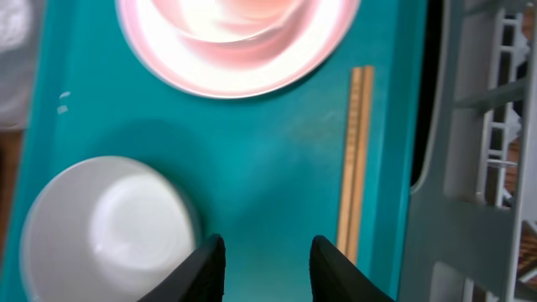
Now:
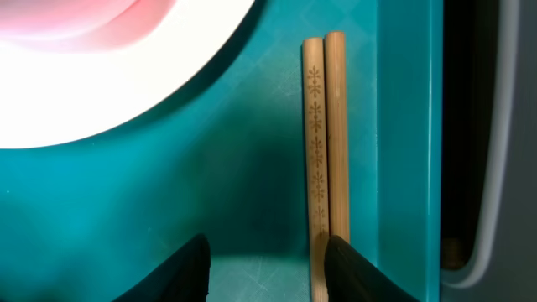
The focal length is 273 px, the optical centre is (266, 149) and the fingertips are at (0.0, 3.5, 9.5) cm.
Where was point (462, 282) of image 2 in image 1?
[415, 189]
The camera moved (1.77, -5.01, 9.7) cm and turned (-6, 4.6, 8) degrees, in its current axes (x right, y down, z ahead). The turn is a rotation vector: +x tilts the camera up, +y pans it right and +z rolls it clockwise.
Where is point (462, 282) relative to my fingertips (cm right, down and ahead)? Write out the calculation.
In image 1: (415, 189)
Lens distortion: small
Without the rotation = (415, 189) rotated by (6, -4.6, -8) degrees = (389, 141)
Disparity in y = 141 - 282 = -141 px
Pixels from centre = 141 - 149 = -8 px
Depth = (focal length * move down - pixels from centre * move ahead) / disparity = (273 * (-5.01) - (-8) * 9.7) / (-141) = (-1367.73 - (-77.6)) / (-141) = -1290.13 / (-141) = 9.1 cm
Right of the camera = (x - centre x) * depth / focal length = (462 - 266) * 9.1 / 273 = 6.5 cm
Down from the camera = (y - centre y) * depth / focal length = (282 - 149) * 9.1 / 273 = 4.4 cm
From the fingertips = (right, down, depth) - fingertips = (6.5, 4.4, 9.1) - (0.0, 3.5, 9.5) = (6.5, 0.9, -0.4) cm
Is that point where the fingertips would close? no
